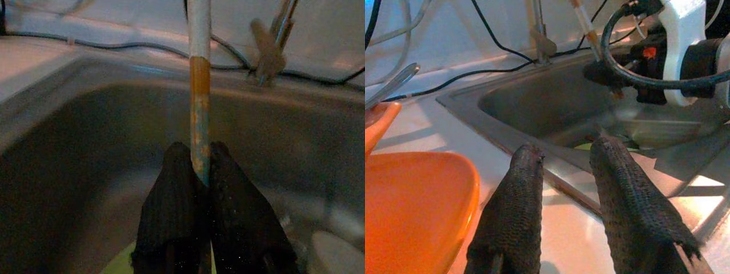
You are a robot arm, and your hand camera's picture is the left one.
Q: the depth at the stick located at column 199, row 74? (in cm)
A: roughly 7.5 centimeters
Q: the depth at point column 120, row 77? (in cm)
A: roughly 28.2 centimeters
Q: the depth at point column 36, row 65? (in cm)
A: roughly 27.5 centimeters
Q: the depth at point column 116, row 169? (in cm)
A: roughly 31.0 centimeters
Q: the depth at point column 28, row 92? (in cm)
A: roughly 21.2 centimeters
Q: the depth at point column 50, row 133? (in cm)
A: roughly 20.0 centimeters
